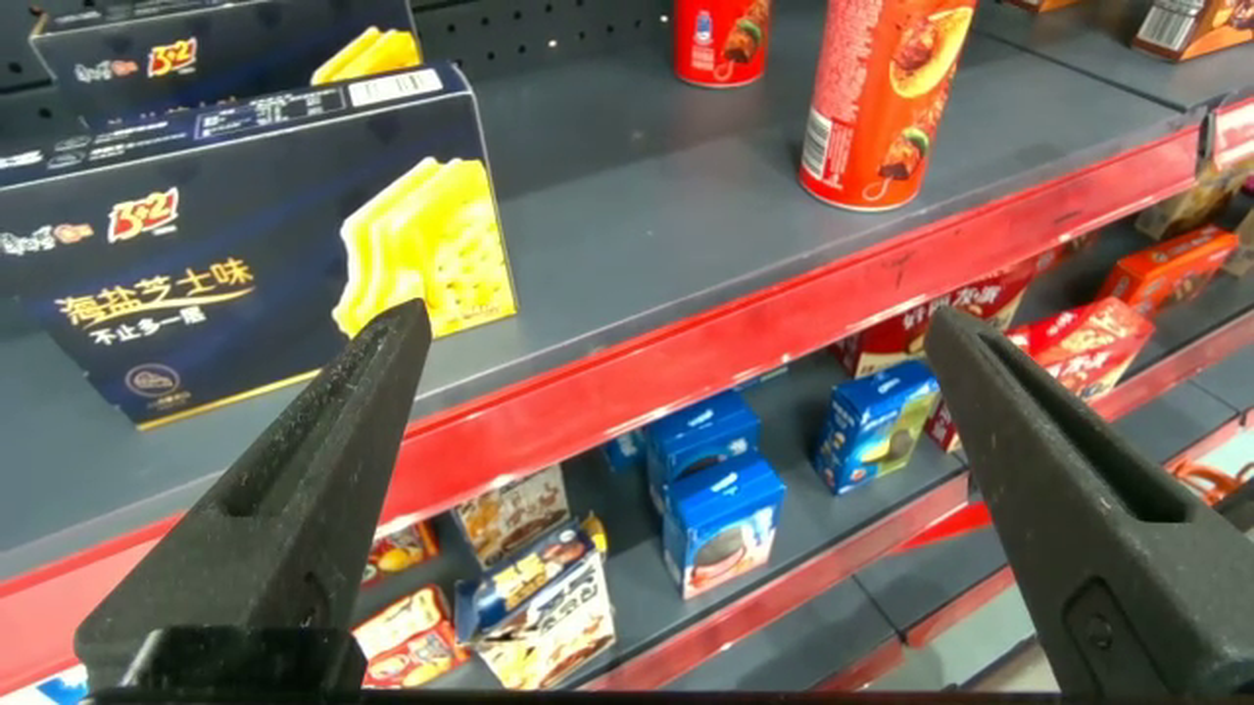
> Order the dark blue cracker box @ (720, 517) and the can @ (894, 40) by distance to the camera: which is closest?
can
> Taking depth into account, what's the distance between the dark blue cracker box @ (720, 517) and the can @ (894, 40), in cm? Just the number.
36.2
> I need the width of the dark blue cracker box @ (720, 517). (Unit: cm) Just the number.
11.7
